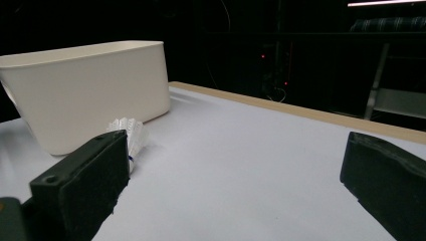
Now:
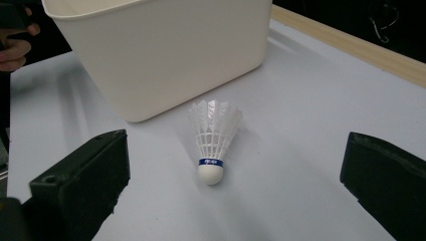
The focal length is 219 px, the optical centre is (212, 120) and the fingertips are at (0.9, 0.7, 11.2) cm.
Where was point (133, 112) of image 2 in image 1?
[61, 143]
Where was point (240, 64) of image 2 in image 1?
[150, 109]
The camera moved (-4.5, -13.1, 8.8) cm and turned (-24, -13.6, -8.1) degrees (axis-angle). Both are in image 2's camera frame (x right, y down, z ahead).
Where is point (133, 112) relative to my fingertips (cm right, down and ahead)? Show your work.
Same point in image 1: (61, 143)
Lens distortion: small
With the camera's turn undone = (61, 143) rotated by (24, 13.6, 8.1) degrees = (127, 34)
Parallax in y = 34 - 112 = -78 px
Pixels from centre = 34 - 120 = -86 px
Depth = (focal length * move down - pixels from centre * move ahead) / parallax = (219 * (-13.1) - (-86) * 8.8) / (-78) = (-2868.9 - (-756.8)) / (-78) = -2112.1 / (-78) = 27.1 cm
Right of the camera ~ -9.9 cm
Down from the camera ~ -0.9 cm
From the fingertips = (right, down, depth) - fingertips = (-9.9, -0.9, 27.1) - (0.9, 0.7, 11.2) = (-10.8, -1.6, 15.9) cm
Between the fingers? no
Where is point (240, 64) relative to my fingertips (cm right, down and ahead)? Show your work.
Same point in image 1: (150, 109)
Lens distortion: small
With the camera's turn undone = (150, 109) rotated by (24, 13.6, 8.1) degrees = (209, 5)
Parallax in y = 5 - 64 = -59 px
Pixels from centre = 5 - 120 = -115 px
Depth = (focal length * move down - pixels from centre * move ahead) / parallax = (219 * (-13.1) - (-115) * 8.8) / (-59) = (-2868.9 - (-1012)) / (-59) = -1856.9 / (-59) = 31.5 cm
Right of the camera = (x - centre x) * depth / focal length = (240 - 212) * 31.5 / 219 = 4.0 cm
Down from the camera = (y - centre y) * depth / focal length = (64 - 120) * 31.5 / 219 = -8.1 cm
From the fingertips = (right, down, depth) - fingertips = (4.0, -8.1, 31.5) - (0.9, 0.7, 11.2) = (3.1, -8.8, 20.3) cm
Between the fingers? no
